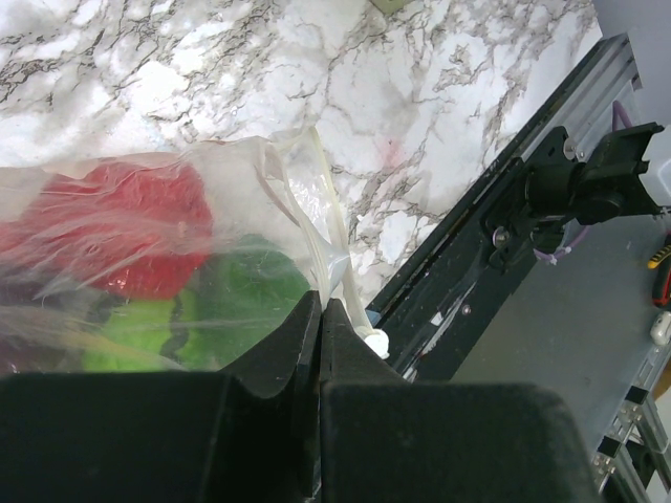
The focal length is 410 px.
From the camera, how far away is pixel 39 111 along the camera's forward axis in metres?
0.26

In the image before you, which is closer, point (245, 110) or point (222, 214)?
point (222, 214)

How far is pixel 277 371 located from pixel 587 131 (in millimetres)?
660

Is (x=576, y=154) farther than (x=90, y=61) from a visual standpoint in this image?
Yes

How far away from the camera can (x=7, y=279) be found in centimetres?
24.1

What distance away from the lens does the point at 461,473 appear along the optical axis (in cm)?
2.8

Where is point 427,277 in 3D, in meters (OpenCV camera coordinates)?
(0.097, 0.022, 0.447)

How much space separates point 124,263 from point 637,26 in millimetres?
737

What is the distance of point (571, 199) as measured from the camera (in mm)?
450

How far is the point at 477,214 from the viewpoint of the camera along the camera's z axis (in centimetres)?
47.7

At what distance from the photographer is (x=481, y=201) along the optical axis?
480 millimetres

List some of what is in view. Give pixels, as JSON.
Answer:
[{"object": "pale zipper strip", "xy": [316, 243]}]

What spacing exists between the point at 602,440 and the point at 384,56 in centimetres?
70.8

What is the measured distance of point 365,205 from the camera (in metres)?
0.40

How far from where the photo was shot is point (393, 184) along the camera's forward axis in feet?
1.35

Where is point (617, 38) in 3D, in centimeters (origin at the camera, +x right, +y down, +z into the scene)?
(41.4, -32.5, 60.4)

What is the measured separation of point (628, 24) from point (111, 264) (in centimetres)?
74.1

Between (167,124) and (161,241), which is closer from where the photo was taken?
(161,241)
